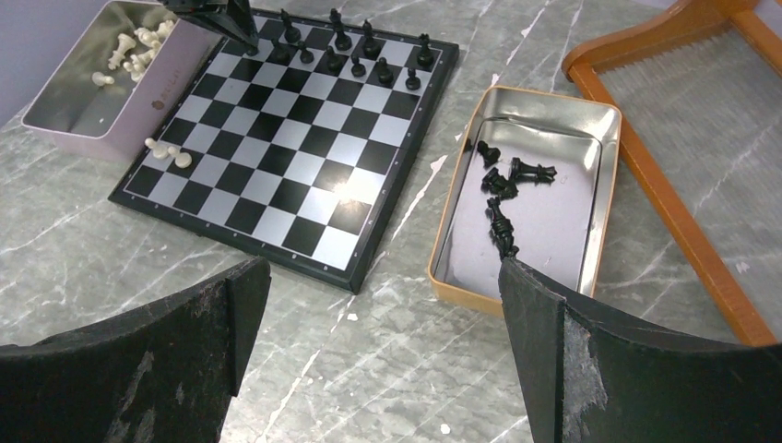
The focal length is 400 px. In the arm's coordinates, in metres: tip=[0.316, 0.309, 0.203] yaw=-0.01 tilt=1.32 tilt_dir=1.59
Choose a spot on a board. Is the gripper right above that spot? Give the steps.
Board: at (277, 156)
Going straight down, the gripper lands at: (422, 346)
Offset right in the image: about -0.138 m
Offset up in the image: about 0.181 m
Image right, in the arm's axes = (cos(yaw), sin(yaw)) = (cos(-0.01), sin(-0.01)) = (1.000, -0.010)
Image up, in the arm's axes = (-sin(yaw), cos(yaw)) = (0.010, 1.000)
Move = offset right * image right + offset up * image up = -0.138 * (1.000, -0.010) + 0.181 * (0.010, 1.000) = (-0.136, 0.182) m
Target = tip + move = (0.316, 0.309) + (-0.136, 0.182) = (0.180, 0.491) m
Distance to move = sqrt((-0.136)^2 + 0.182^2) = 0.227 m
Lined up (within 0.02 m)? 0.227 >= 0.02, so no
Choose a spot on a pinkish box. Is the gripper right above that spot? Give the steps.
Pinkish box: at (170, 78)
Going straight down, the gripper lands at: (422, 346)
Offset right in the image: about -0.278 m
Offset up in the image: about 0.292 m
Image right, in the arm's axes = (cos(yaw), sin(yaw)) = (cos(-0.01), sin(-0.01)) = (1.000, -0.010)
Image up, in the arm's axes = (-sin(yaw), cos(yaw)) = (0.010, 1.000)
Move = offset right * image right + offset up * image up = -0.278 * (1.000, -0.010) + 0.292 * (0.010, 1.000) = (-0.275, 0.295) m
Target = tip + move = (0.316, 0.309) + (-0.275, 0.295) = (0.041, 0.604) m
Distance to move = sqrt((-0.275)^2 + 0.295^2) = 0.403 m
Lined up (within 0.02 m)? 0.403 >= 0.02, so no
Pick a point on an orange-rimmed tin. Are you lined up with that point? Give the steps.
Orange-rimmed tin: at (552, 96)
Going straight down, the gripper lands at: (422, 346)
Offset right in the image: about 0.122 m
Offset up in the image: about 0.198 m
Image right, in the arm's axes = (cos(yaw), sin(yaw)) = (cos(-0.01), sin(-0.01)) = (1.000, -0.010)
Image up, in the arm's axes = (-sin(yaw), cos(yaw)) = (0.010, 1.000)
Move = offset right * image right + offset up * image up = 0.122 * (1.000, -0.010) + 0.198 * (0.010, 1.000) = (0.124, 0.197) m
Target = tip + move = (0.316, 0.309) + (0.124, 0.197) = (0.440, 0.506) m
Distance to move = sqrt(0.124^2 + 0.197^2) = 0.233 m
Lined up (within 0.02 m)? 0.233 >= 0.02, so no
